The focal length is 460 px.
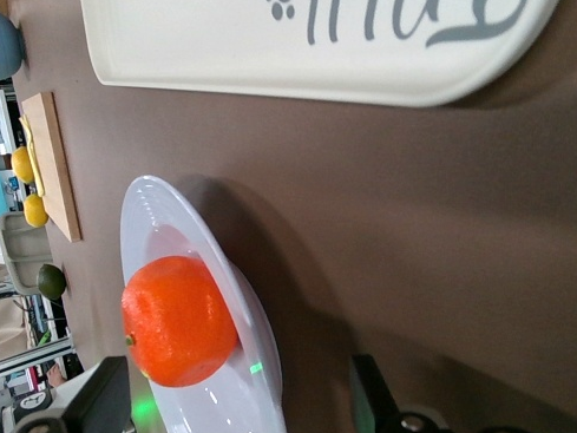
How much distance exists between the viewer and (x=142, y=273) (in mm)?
257

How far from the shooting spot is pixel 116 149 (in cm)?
42.9

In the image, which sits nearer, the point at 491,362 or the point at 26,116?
the point at 491,362

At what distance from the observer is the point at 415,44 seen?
0.129 meters

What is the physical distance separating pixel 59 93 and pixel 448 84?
0.633 m

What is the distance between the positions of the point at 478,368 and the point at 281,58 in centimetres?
13.2

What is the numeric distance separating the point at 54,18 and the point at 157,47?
36.2 centimetres

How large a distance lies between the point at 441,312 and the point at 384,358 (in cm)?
3.8

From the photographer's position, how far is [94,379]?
13.5cm

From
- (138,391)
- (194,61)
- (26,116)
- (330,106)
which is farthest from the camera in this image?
(26,116)

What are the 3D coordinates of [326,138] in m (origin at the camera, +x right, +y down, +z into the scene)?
(0.014, -0.030, 0.174)

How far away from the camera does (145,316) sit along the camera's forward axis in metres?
0.243

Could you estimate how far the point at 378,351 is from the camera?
0.580 ft

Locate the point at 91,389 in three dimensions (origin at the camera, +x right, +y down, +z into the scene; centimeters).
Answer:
(-5.6, 4.9, 12.8)

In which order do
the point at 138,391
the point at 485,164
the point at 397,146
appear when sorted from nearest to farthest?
1. the point at 485,164
2. the point at 397,146
3. the point at 138,391

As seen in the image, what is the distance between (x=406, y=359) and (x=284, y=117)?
0.106m

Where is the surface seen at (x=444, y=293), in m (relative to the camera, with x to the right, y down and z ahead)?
(0.048, 0.024, 0.145)

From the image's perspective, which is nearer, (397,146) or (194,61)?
(397,146)

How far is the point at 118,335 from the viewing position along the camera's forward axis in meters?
0.631

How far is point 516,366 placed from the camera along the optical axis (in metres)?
0.130

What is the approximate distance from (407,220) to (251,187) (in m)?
0.099

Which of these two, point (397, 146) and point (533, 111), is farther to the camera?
point (397, 146)

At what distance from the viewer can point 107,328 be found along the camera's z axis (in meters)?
0.697
